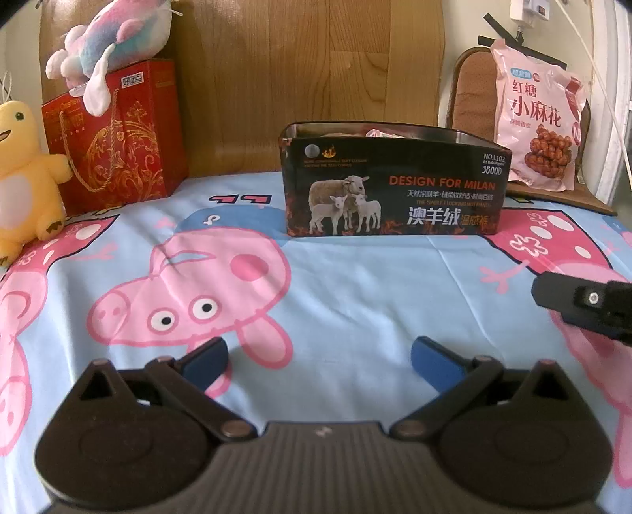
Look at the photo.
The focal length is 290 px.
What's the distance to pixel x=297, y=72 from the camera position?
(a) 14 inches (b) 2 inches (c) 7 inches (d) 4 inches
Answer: a
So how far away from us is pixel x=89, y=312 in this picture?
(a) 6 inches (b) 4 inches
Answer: a
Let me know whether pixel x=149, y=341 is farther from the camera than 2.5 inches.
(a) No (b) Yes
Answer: b
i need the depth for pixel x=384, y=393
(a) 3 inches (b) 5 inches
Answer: b
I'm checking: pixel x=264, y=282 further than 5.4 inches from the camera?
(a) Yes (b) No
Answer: a
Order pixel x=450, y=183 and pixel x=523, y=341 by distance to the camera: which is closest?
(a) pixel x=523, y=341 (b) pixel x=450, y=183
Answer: a
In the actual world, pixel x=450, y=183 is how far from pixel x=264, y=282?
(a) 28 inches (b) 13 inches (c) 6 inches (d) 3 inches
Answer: c
